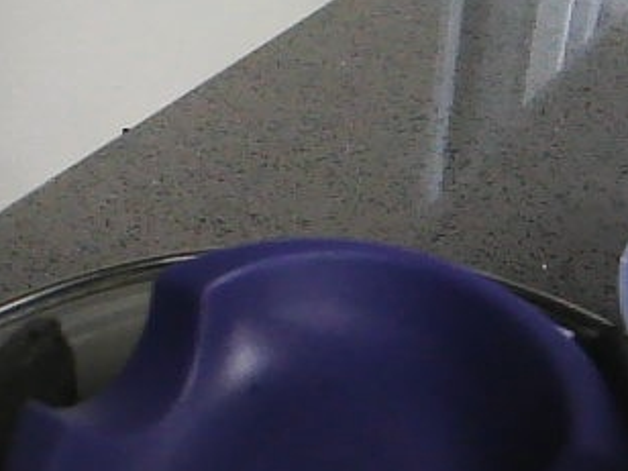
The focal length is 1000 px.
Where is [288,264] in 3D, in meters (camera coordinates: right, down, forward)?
(-0.003, 0.003, 0.124)

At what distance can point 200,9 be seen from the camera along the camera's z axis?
50.4 centimetres

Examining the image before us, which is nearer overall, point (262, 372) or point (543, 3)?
point (262, 372)

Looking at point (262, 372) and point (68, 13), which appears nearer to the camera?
point (262, 372)

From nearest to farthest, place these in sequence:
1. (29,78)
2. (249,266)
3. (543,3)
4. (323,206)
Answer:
(249,266)
(29,78)
(323,206)
(543,3)

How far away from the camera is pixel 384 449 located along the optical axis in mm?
115

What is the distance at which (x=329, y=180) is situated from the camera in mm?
469

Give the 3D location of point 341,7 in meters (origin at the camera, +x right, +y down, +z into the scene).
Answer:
(0.017, -0.141, 0.609)

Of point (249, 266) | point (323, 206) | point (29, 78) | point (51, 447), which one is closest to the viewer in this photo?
point (51, 447)

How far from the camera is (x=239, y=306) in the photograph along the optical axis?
0.122m

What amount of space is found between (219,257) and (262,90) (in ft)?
1.350

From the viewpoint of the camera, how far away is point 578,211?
456mm

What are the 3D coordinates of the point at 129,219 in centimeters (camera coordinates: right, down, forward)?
(-8.0, -0.7, 44.1)

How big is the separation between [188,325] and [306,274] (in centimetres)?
1.5

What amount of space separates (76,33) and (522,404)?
1.184 feet

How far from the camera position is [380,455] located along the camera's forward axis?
115 mm

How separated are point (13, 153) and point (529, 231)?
0.226 metres

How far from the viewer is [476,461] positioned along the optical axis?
0.371 feet

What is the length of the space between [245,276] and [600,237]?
0.345m

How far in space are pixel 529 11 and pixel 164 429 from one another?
1.790 ft

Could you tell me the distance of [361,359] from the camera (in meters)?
0.120

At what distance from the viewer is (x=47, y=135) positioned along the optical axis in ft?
1.468

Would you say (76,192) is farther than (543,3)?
No
